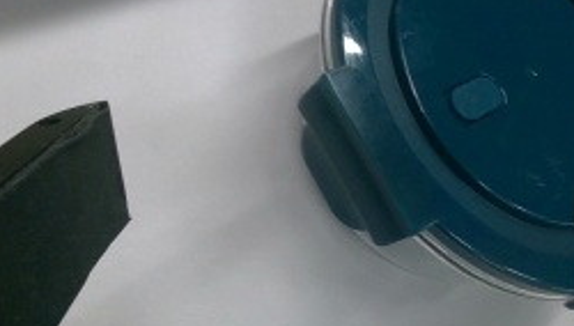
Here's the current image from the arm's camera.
[INFO] dark-blue clip-on lid in frame: Yes
[INFO] the surface at column 237, row 251 observed depth: 7.1 inches
[INFO] more distant: the surface at column 132, row 207 or the surface at column 538, row 187: The surface at column 132, row 207
